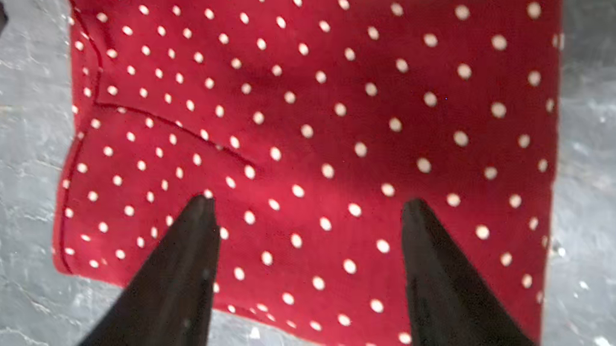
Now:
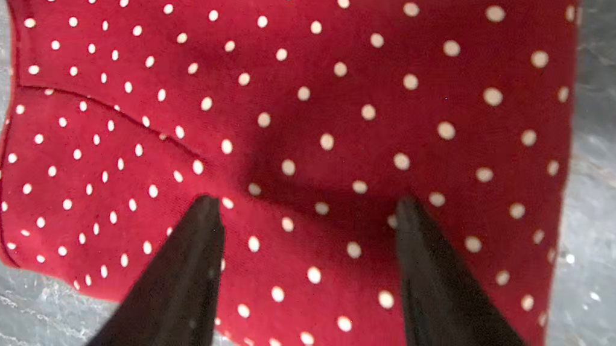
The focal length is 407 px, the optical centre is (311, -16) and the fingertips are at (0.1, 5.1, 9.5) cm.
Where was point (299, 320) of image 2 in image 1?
[337, 304]
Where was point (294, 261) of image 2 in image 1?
[332, 255]
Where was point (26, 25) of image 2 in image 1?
[108, 55]
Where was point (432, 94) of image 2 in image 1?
[441, 105]
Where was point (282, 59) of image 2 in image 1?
[321, 80]
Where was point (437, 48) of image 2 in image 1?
[452, 71]
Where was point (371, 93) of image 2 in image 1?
[397, 108]
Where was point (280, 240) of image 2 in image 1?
[320, 237]
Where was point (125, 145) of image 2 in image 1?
[184, 156]
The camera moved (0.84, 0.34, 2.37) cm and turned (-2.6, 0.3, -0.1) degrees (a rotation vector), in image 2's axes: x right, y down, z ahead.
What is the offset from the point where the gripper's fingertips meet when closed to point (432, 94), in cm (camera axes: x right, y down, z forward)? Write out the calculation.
Same point in image 1: (441, 105)
Lens distortion: small
With the camera's turn undone = (441, 105) rotated by (2.6, -0.3, 0.1) degrees = (437, 85)
Disparity in y = 85 - 94 = -9 px, too small to triangulate
Depth ≈ 9.9 cm
Right of the camera ≈ 3.0 cm
Down from the camera ≈ 2.5 cm
Offset = (right, down, depth) - fingertips = (3.0, 2.5, 9.9) - (0.1, 5.1, 9.5) = (2.9, -2.6, 0.4) cm
Between the fingers? no
